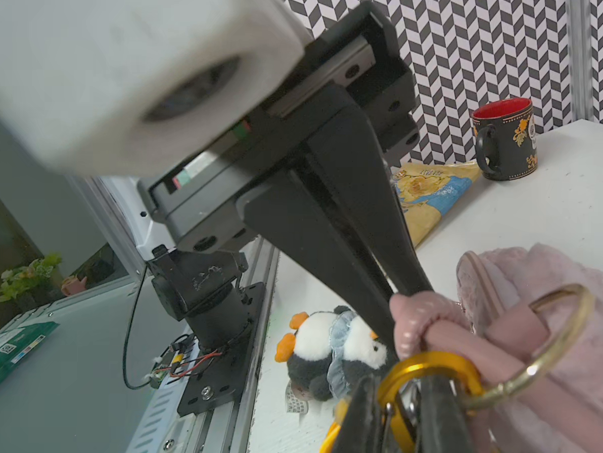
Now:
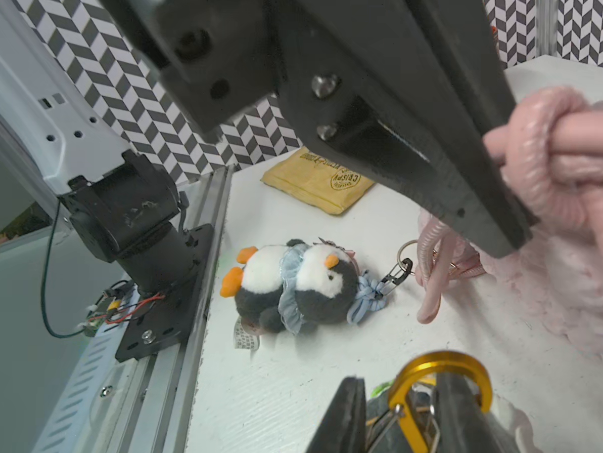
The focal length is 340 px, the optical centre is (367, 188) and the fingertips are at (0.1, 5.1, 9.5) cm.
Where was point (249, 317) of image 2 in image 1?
[300, 382]
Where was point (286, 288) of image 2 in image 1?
[335, 357]
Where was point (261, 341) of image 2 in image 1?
[309, 407]
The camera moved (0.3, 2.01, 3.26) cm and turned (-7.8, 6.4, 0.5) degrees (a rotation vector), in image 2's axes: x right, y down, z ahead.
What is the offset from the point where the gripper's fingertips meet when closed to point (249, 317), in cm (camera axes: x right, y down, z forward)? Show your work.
In image 1: (300, 382)
Lens distortion: small, but non-square pixels can throw off triangulation
Depth ≈ 28.0 cm
Right of the camera ≈ -9.8 cm
Down from the camera ≈ 9.9 cm
From the fingertips = (right, down, depth) − fingertips = (-9.8, 9.9, 28.0) − (0.1, 5.1, 9.5) = (-9.9, 4.8, 18.5) cm
Between the fingers? no
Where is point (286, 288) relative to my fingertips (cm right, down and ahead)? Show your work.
In image 1: (335, 357)
Lens distortion: small, but non-square pixels can throw off triangulation
Depth ≈ 27.0 cm
Right of the camera ≈ -6.5 cm
Down from the camera ≈ 7.4 cm
From the fingertips = (right, down, depth) − fingertips = (-6.5, 7.4, 27.0) − (0.1, 5.1, 9.5) = (-6.6, 2.3, 17.5) cm
Between the fingers? no
